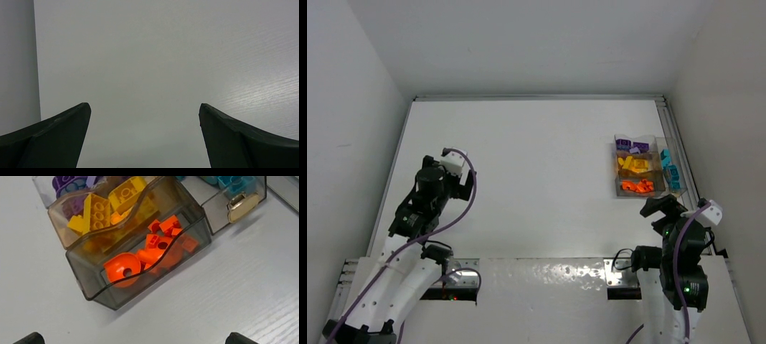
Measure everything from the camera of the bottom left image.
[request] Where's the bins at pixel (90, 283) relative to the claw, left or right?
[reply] left
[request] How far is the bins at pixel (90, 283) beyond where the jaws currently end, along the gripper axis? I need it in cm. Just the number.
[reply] 17.1
